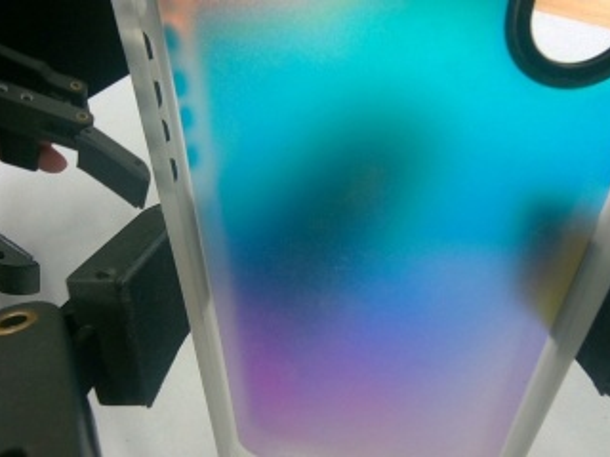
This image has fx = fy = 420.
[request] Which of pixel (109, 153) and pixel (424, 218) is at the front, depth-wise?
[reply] pixel (424, 218)
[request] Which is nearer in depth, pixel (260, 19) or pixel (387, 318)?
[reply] pixel (260, 19)
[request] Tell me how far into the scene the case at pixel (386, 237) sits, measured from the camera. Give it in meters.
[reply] 0.070
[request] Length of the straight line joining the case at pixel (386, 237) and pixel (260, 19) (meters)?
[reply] 0.038
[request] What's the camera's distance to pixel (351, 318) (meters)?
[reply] 0.080
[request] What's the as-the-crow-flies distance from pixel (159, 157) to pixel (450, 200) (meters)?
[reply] 0.048
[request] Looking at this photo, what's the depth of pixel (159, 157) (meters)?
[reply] 0.070
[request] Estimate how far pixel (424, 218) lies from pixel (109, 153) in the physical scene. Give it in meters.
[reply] 0.182
